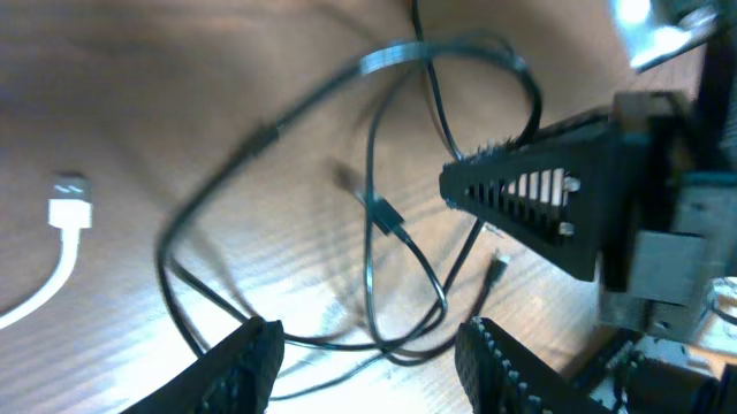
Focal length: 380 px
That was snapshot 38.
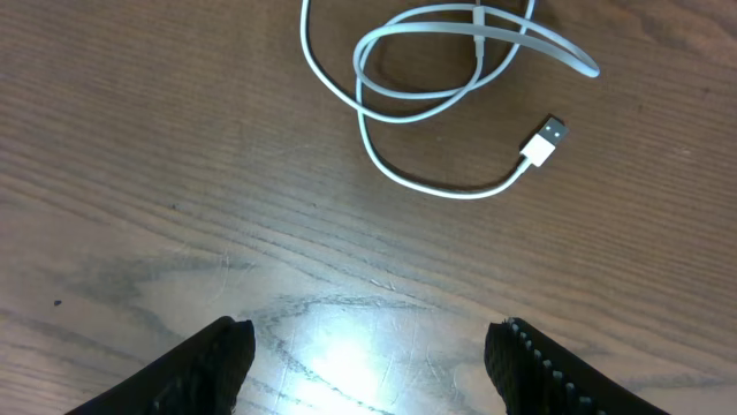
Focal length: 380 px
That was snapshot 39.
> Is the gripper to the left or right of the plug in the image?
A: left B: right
A
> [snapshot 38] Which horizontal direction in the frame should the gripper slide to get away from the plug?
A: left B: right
B
